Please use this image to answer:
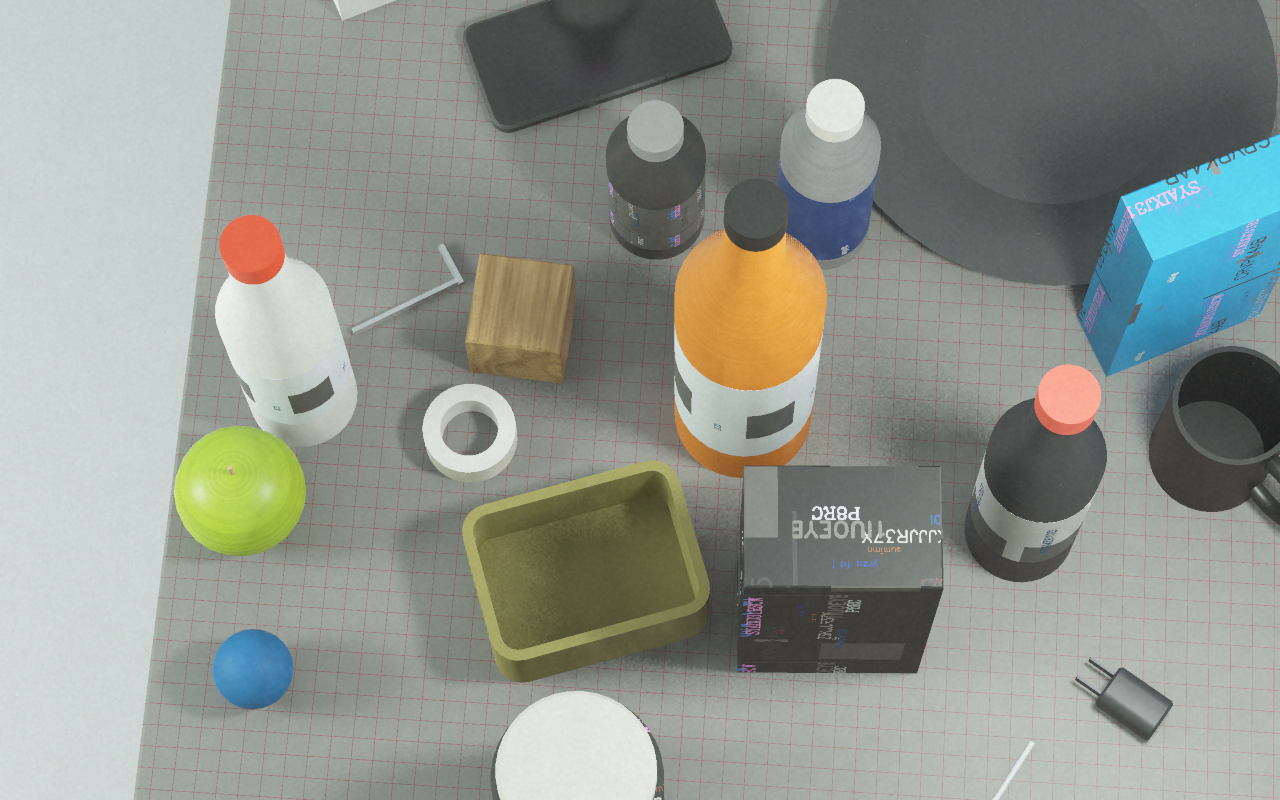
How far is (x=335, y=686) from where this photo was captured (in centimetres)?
168.3

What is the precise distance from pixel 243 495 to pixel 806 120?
0.357 m

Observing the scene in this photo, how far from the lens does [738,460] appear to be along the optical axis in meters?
1.688

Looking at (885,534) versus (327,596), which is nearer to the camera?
(885,534)

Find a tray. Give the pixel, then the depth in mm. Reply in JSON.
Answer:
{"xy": [587, 571], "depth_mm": 1698}

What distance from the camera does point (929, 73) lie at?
70.45 inches

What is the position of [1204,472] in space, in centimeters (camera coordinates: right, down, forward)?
(29.9, 3.8, 165.0)

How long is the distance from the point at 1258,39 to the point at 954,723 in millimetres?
436

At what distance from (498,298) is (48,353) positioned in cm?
97.4

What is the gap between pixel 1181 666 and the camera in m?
1.681

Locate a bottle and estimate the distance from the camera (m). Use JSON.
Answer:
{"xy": [1038, 478], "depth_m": 1.548}

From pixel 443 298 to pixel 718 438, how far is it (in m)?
0.195

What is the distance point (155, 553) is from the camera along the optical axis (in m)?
2.524

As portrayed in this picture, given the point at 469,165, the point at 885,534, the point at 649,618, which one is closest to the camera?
the point at 885,534

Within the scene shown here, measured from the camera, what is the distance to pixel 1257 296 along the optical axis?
5.595 feet

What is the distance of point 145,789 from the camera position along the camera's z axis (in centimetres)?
166.6

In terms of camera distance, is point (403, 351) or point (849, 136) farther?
point (403, 351)

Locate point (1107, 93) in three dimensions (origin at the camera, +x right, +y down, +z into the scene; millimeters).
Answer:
(268, -175, 1784)

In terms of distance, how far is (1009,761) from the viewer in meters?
1.666
